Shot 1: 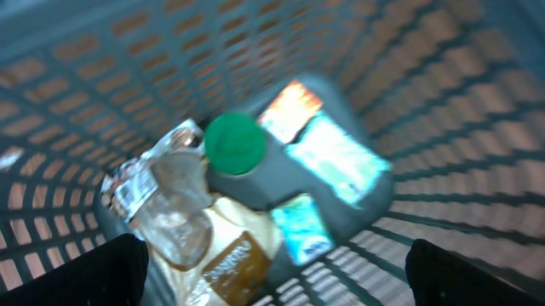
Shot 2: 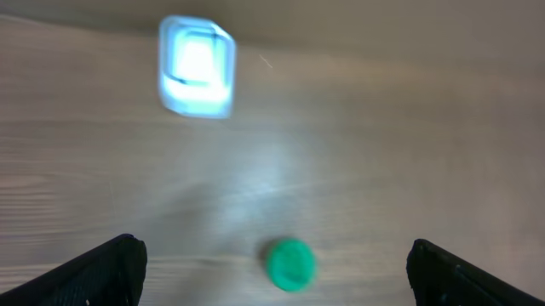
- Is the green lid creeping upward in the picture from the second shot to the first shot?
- Yes.
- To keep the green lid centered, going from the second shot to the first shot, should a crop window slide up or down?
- Up.
